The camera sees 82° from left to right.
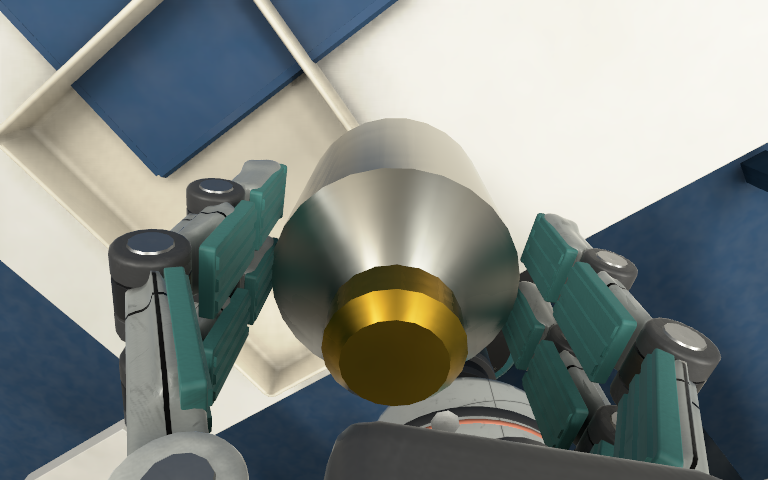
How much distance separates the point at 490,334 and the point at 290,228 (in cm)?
8.0

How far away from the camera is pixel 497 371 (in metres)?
1.12

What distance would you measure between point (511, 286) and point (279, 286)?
0.08 meters

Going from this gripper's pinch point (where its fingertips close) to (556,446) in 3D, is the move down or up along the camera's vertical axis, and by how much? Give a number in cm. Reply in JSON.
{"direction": "down", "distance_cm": 4.5}

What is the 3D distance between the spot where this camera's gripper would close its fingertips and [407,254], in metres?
0.02

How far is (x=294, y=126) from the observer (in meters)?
0.32

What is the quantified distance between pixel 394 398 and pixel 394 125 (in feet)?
0.38

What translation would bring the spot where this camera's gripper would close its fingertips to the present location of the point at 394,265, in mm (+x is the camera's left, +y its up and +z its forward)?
(3, 2, -19)

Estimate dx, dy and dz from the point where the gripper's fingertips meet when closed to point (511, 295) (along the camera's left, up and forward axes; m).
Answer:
(-0.039, -0.010, 0.007)

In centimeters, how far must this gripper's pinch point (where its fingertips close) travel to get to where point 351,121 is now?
17.2

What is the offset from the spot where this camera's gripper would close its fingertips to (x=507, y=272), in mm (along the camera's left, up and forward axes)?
(-36, -2, 0)

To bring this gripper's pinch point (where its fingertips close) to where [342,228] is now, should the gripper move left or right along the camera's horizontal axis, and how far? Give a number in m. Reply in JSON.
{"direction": "left", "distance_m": 0.018}

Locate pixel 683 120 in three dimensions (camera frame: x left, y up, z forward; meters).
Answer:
(-0.211, 0.084, 0.313)

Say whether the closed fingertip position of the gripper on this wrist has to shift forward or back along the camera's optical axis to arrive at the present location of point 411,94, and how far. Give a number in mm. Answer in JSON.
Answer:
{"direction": "forward", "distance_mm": 158}

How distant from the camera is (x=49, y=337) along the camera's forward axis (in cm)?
134.7

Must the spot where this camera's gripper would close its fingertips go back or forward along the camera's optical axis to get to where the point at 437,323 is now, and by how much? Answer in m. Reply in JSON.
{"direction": "back", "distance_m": 0.031}

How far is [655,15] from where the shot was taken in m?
0.28

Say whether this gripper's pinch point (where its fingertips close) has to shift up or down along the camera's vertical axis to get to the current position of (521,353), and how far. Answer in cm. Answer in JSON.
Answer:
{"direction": "down", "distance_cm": 2.9}

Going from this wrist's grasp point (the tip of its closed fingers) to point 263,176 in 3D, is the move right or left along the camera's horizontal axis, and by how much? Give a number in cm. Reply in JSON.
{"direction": "left", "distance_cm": 4.2}

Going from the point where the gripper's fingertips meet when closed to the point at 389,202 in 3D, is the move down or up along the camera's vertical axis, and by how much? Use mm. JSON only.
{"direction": "up", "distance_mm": 21}
